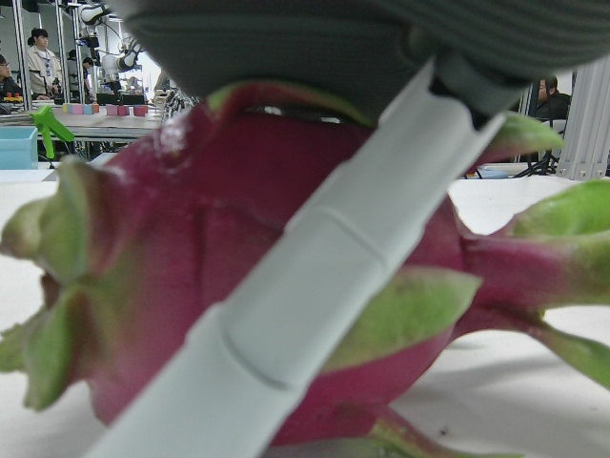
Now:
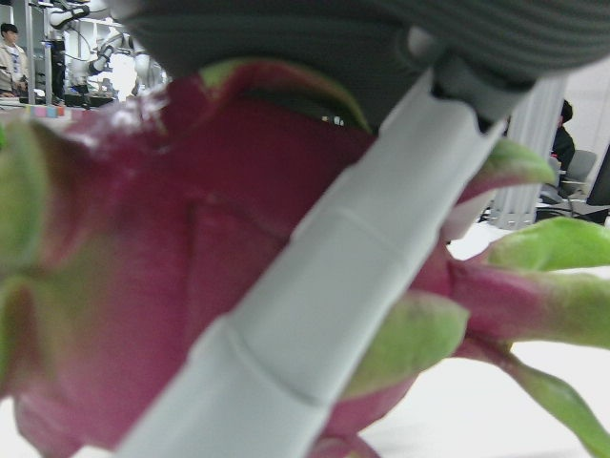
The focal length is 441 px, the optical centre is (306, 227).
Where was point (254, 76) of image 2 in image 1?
moved
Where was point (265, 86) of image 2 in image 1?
moved
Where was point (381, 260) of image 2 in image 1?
moved
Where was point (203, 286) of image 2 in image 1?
moved
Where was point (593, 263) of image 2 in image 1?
out of view
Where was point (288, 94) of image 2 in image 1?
moved
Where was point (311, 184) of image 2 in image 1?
moved
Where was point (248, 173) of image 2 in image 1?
moved
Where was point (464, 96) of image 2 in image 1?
moved
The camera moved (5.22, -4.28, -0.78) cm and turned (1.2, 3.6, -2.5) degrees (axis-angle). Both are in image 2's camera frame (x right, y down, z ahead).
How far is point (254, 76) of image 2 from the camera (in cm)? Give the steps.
Same point in image 1: it moved, so can't triangulate
Estimated depth ~ 9.4 cm
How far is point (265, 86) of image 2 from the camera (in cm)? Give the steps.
Same point in image 1: it moved, so can't triangulate
Estimated depth ~ 9.6 cm
